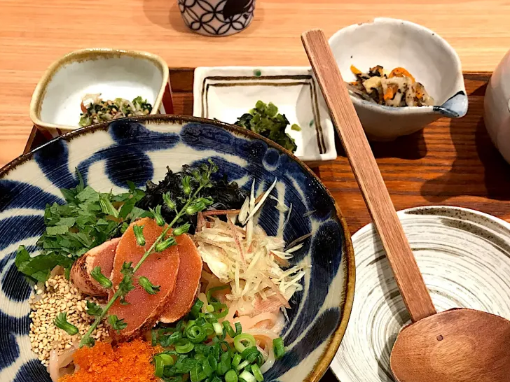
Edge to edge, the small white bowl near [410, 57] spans 8.1 centimetres.
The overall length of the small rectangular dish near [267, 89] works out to 10.1 centimetres.
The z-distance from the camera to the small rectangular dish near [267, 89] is 38.8 centimetres.
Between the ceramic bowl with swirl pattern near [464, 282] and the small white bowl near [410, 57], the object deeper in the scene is the small white bowl.
